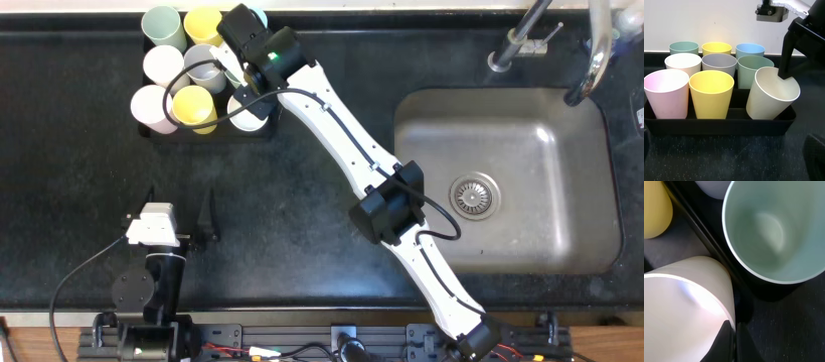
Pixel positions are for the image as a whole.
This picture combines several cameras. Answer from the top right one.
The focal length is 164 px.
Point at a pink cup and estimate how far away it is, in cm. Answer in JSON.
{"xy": [665, 93], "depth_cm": 23.9}
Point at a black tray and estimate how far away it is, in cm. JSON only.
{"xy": [710, 125], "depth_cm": 26.6}
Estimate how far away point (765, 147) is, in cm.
26.9
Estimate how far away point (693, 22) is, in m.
0.43
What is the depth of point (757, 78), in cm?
27.8
